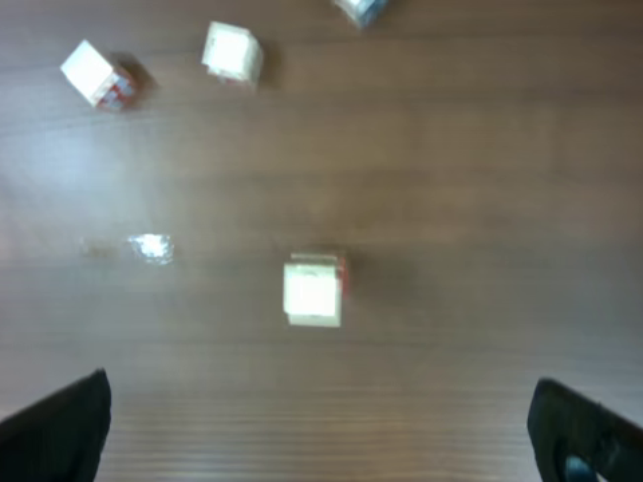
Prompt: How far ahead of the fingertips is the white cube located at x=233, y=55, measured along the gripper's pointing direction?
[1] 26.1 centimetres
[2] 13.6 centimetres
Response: [1]

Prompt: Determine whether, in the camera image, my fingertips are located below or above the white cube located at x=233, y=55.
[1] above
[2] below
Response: [2]

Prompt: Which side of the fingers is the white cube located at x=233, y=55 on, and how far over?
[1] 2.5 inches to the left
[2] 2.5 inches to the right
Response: [1]

